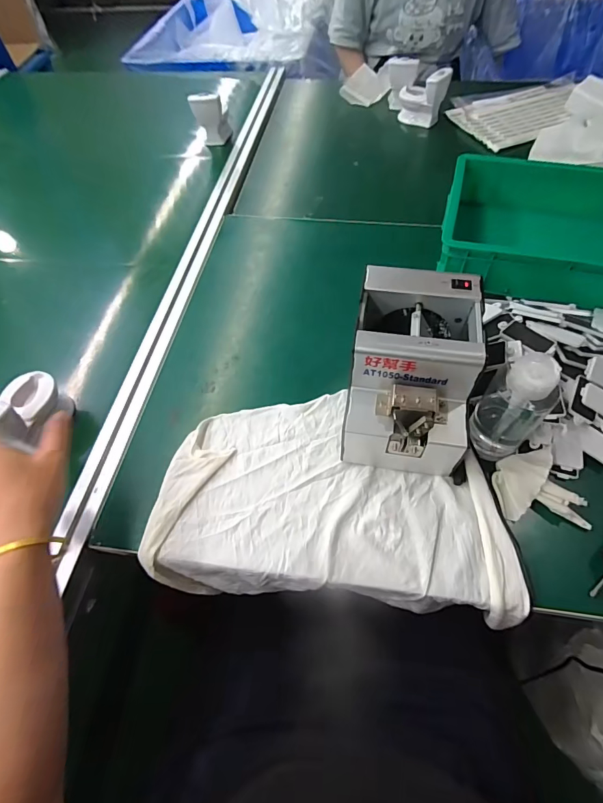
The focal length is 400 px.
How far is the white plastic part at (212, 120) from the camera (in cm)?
85.5
